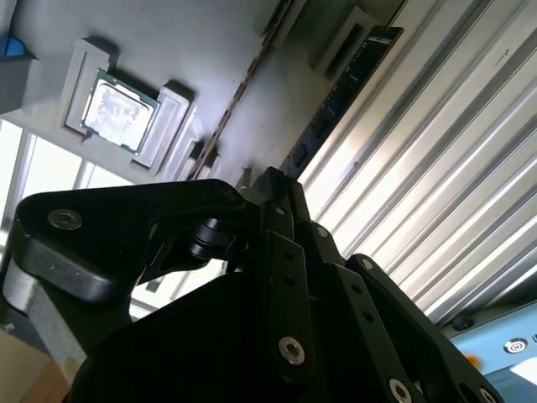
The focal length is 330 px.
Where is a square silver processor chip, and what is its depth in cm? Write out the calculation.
Pixel: (118, 115)
Edges: (88, 97), (149, 127)
Apparent span = sqrt((149 - 88)**2 + (127 - 97)**2) = 68 px
Real span ~ 3.7 cm
Distance = focal length * real span / apparent span = 330 * 3.7 / 68 = 18.0 cm
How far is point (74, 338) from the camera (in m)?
0.06
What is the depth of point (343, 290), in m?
0.09
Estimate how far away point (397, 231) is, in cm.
24.9
